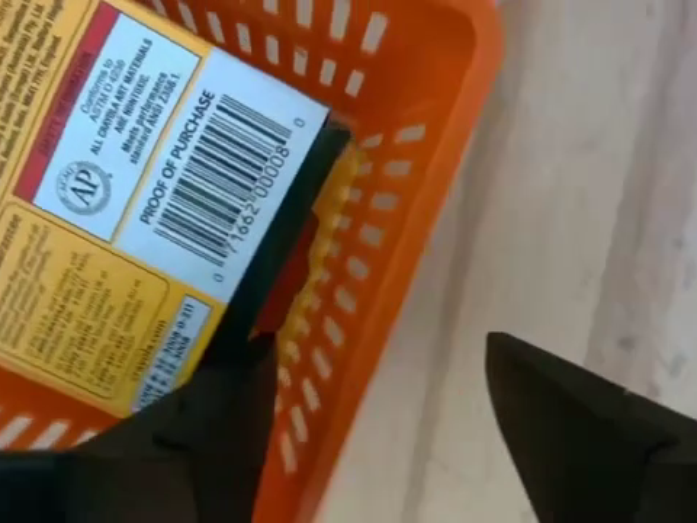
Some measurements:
[request] How far does the yellow-and-green crayon box at (x=86, y=189) sit from point (x=362, y=432)? (Unit: centimetres) Tell me briefly.
[reply] That's roughly 10.4 cm.
[request] Verify: the yellow-and-green crayon box at (x=86, y=189) has smaller depth from the camera than point (x=668, y=175).
[reply] Yes.
[request] Determine whether point (x=678, y=48) or point (x=111, y=87) is closer to the camera. Tell me briefly.
[reply] The closer one is point (x=111, y=87).
[request] For point (x=106, y=279) and point (x=404, y=307), whose distance to the camera is larger? Tell me briefly.
[reply] It would be point (x=404, y=307).
[request] Judging by depth only, is point (x=246, y=246) nearer to the viewer than point (x=362, y=432)?
[reply] Yes.
[request] How far is point (x=246, y=246) away from point (x=404, y=307)? (Unit: centimetres) Tell me briefly.
[reply] About 6.7 cm apart.
